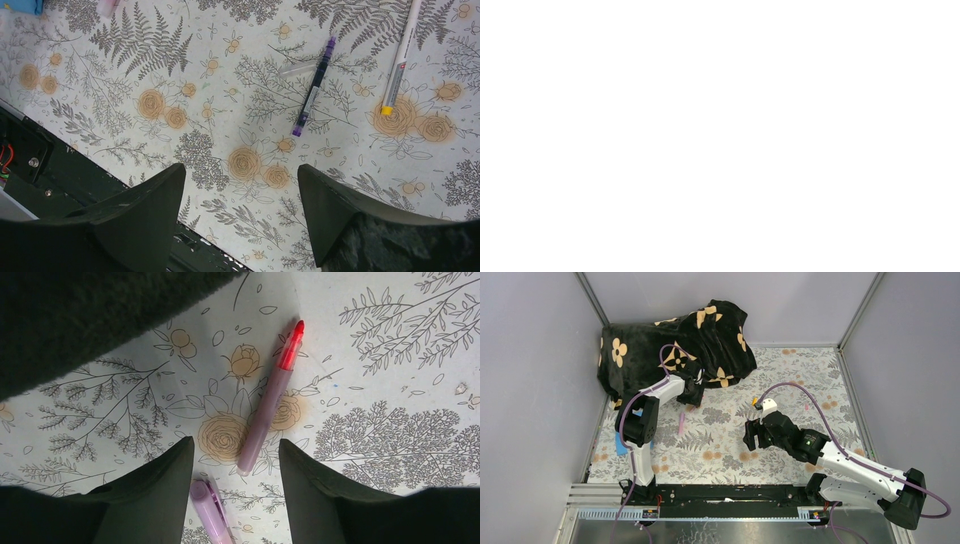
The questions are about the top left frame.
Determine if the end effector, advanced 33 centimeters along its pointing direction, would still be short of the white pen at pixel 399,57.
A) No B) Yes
A
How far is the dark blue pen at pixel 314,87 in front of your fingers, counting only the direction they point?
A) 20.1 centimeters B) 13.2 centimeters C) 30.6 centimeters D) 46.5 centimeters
B
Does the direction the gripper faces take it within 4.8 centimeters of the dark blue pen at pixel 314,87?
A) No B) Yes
A
